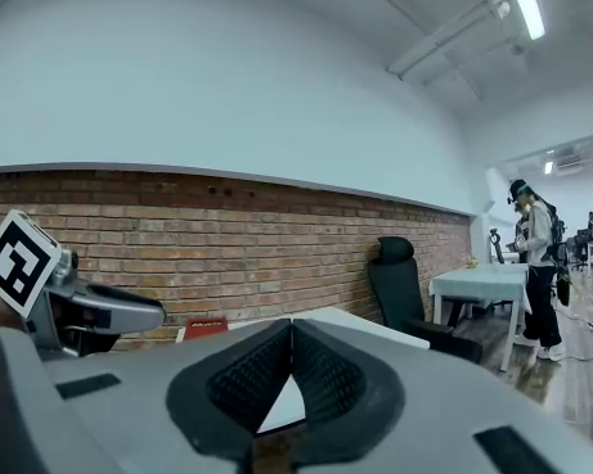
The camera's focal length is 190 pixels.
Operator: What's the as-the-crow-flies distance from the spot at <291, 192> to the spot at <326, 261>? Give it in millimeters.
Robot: Approximately 428 millimeters.
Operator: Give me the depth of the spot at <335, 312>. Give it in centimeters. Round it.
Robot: Somewhere near 97 centimeters.
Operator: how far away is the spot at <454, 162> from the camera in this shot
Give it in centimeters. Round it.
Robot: Roughly 179 centimeters.
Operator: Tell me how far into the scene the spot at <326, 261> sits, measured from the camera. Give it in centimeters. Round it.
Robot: Roughly 108 centimeters.
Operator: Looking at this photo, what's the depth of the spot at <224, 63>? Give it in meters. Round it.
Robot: Maybe 0.73 meters.
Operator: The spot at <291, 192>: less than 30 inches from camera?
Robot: no
